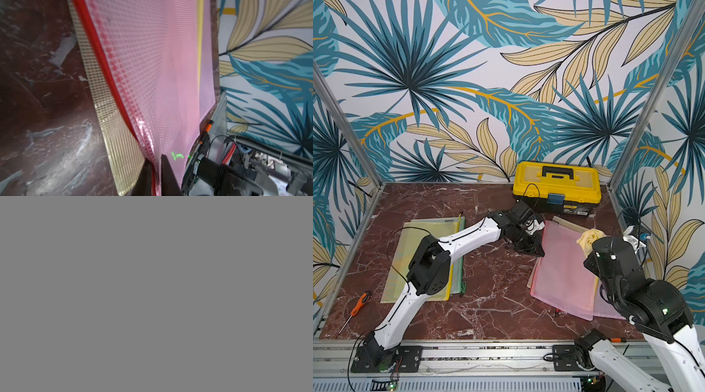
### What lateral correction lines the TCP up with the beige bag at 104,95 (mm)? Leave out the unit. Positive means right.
-58

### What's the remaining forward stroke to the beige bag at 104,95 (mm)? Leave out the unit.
49

